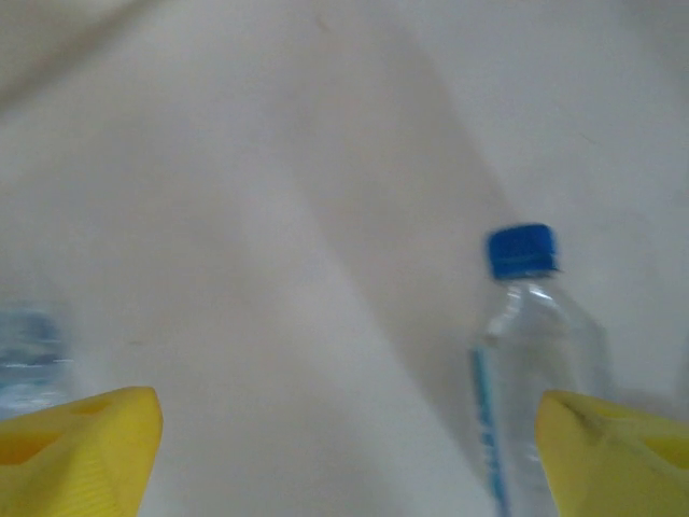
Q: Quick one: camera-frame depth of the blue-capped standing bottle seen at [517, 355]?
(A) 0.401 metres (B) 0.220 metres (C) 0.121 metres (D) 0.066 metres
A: (B) 0.220 metres
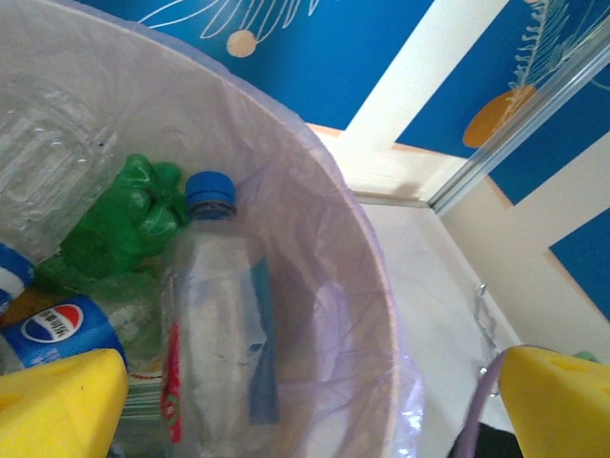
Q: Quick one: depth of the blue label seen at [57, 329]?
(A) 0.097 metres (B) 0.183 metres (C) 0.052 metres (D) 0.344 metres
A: (B) 0.183 metres
